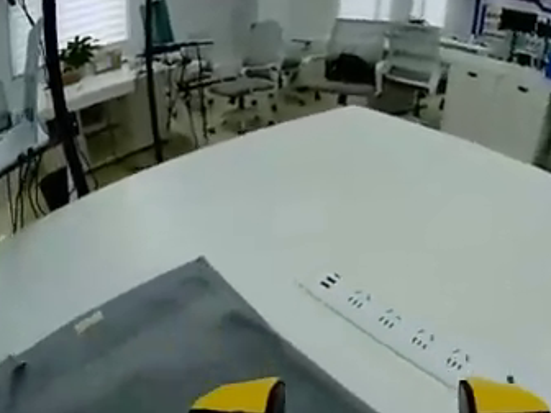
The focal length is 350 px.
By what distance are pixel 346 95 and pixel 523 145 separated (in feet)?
4.46

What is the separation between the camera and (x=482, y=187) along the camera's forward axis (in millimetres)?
556

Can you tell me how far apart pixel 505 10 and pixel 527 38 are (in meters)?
0.57

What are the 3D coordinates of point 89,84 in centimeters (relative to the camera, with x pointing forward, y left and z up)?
(202.9, 131.1, 82.0)

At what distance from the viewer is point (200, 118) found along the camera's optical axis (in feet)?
11.16

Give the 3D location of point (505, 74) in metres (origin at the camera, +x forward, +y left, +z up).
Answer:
(1.900, -1.524, 0.966)

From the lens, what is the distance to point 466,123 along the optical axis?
2.26 m

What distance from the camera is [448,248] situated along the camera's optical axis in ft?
1.39

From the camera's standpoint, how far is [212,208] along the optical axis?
547 mm

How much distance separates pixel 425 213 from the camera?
49.4cm

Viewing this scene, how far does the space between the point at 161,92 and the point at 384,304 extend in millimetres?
2168

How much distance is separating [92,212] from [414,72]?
2492 mm

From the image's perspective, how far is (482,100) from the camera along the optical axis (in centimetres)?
208.4

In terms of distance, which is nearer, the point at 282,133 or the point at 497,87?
the point at 282,133

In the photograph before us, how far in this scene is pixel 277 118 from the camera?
10.508ft

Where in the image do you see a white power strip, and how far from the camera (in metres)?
(400, 330), 0.320 metres

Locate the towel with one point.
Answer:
(195, 395)

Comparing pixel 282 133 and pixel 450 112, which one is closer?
pixel 282 133
